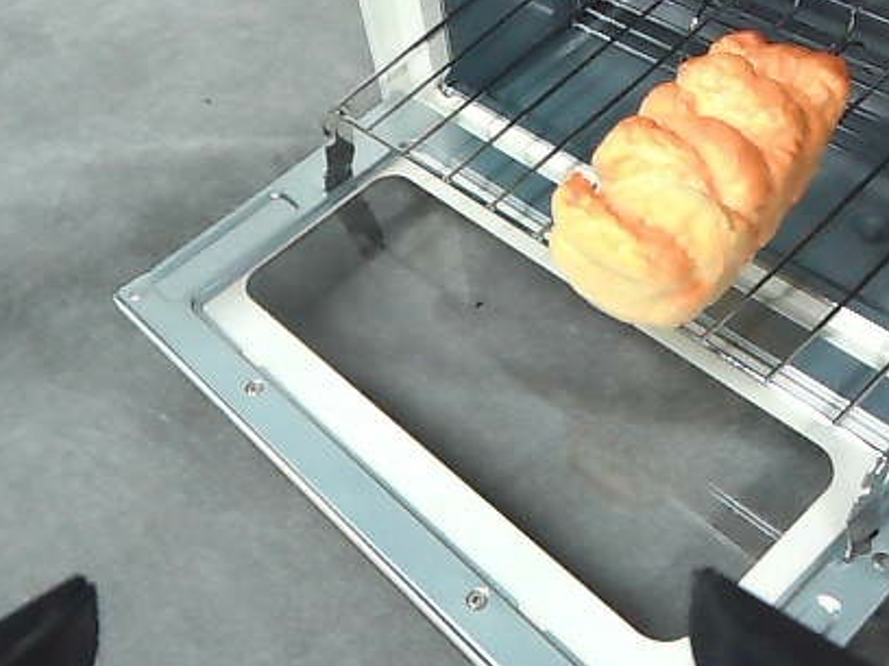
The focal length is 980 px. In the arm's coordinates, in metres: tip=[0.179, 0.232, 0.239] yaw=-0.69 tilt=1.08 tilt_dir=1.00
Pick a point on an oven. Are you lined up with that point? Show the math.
Oven: pixel (537, 460)
Going straight down, the gripper lands: below the image
Error right in the image ≈ 0.011 m
Error up in the image ≈ 0.158 m
Image right, in the arm's axes = (cos(yaw), sin(yaw)) = (cos(-0.69), sin(-0.69)) = (0.771, -0.637)
Image up, in the arm's axes = (-sin(yaw), cos(yaw)) = (0.637, 0.771)
Move = error right × image right + error up × image up = 0.011 × (0.771, -0.637) + 0.158 × (0.637, 0.771) = (0.109, 0.115) m
Target = tip + move = (0.179, 0.232) + (0.109, 0.115) = (0.288, 0.347) m
Distance to move = √(0.109² + 0.115²) = 0.158 m
Lined up (within 0.02 m)? 0.158 ≥ 0.02, so no
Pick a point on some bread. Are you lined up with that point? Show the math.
Bread: pixel (691, 186)
Going straight down, the gripper lands: below the image
Error right in the image ≈ 0.068 m
Error up in the image ≈ 0.166 m
Image right, in the arm's axes = (cos(yaw), sin(yaw)) = (cos(-0.69), sin(-0.69)) = (0.771, -0.637)
Image up, in the arm's axes = (-sin(yaw), cos(yaw)) = (0.637, 0.771)
Move = error right × image right + error up × image up = 0.068 × (0.771, -0.637) + 0.166 × (0.637, 0.771) = (0.158, 0.085) m
Target = tip + move = (0.179, 0.232) + (0.158, 0.085) = (0.337, 0.317) m
Distance to move = √(0.158² + 0.085²) = 0.179 m
Lined up (within 0.02 m)? 0.179 ≥ 0.02, so no
